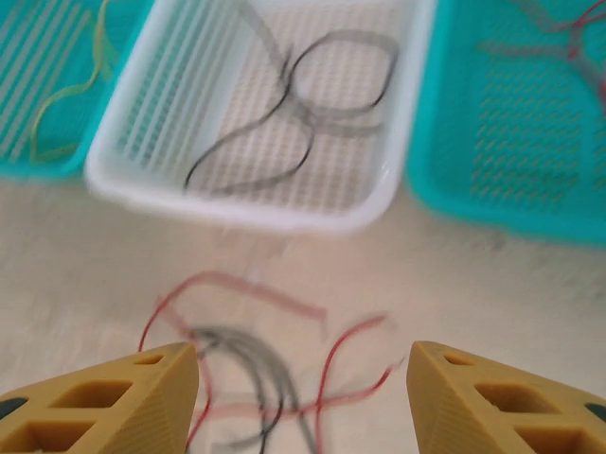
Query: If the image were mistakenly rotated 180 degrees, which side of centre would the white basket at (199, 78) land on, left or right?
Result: right
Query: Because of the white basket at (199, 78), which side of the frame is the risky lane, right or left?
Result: left
